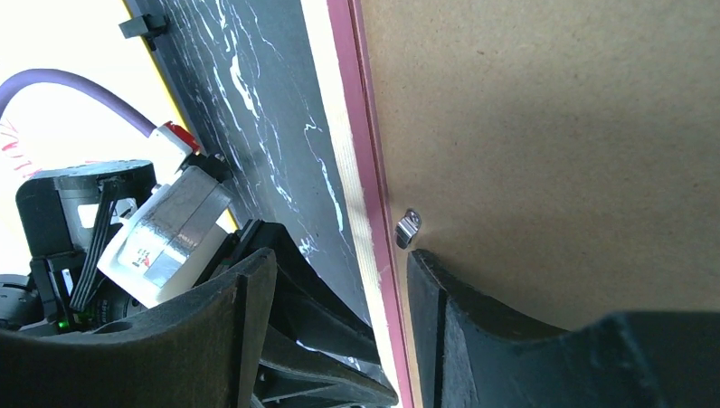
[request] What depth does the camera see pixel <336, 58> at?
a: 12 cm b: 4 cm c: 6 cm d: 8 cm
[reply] a
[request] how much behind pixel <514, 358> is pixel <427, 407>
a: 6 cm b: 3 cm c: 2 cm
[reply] a
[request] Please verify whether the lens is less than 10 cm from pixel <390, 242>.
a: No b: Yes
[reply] a
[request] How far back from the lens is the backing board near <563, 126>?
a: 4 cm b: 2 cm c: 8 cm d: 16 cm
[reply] c
